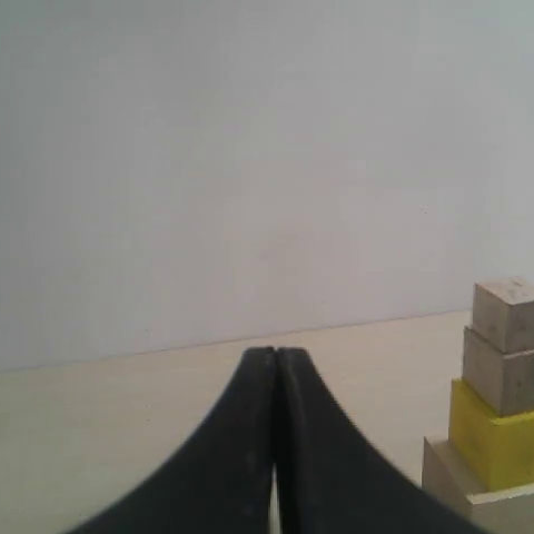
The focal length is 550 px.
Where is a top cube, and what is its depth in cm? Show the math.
Position in the image: (513, 310)
Opposite edges: (513, 278), (513, 352)
Span in pixels = 352 - 278 = 74 px
True span ~ 5.3 cm
Depth = focal length * true span / span in pixels = 550 * 5.3 / 74 = 39.4 cm
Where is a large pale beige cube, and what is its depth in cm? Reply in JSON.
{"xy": [533, 508], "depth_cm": 41.1}
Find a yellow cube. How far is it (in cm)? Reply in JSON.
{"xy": [511, 451], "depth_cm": 40.0}
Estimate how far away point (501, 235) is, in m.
0.80
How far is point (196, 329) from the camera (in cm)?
76.9
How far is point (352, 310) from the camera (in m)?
0.80
